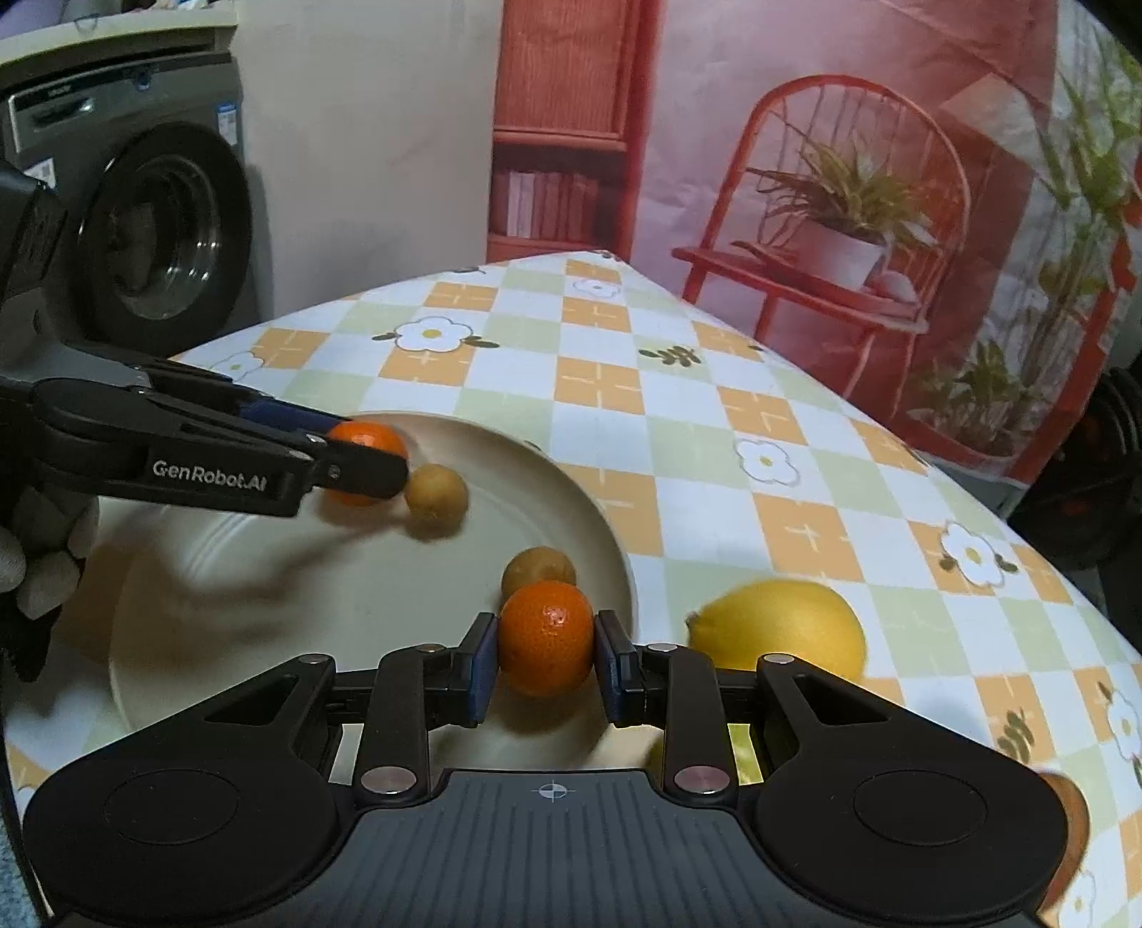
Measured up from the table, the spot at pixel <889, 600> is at 0 mm.
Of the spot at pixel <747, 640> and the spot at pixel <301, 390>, the spot at pixel <301, 390> is lower.
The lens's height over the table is 174 mm.
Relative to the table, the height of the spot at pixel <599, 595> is 19 mm.
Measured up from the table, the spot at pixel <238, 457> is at 87 mm.
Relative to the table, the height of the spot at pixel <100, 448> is 107 mm.
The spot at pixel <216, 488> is 82 mm above the table.
